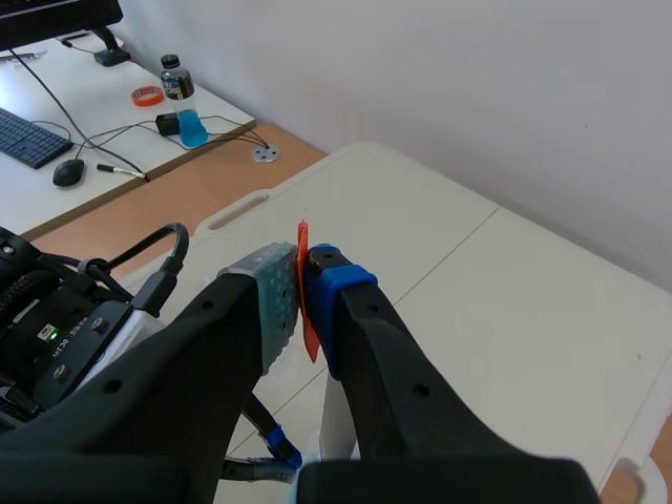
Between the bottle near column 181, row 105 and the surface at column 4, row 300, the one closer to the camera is the surface at column 4, row 300.
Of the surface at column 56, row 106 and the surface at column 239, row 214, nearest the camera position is the surface at column 239, row 214.
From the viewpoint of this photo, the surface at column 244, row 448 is 379 millimetres away.
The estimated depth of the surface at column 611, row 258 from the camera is 648 millimetres.
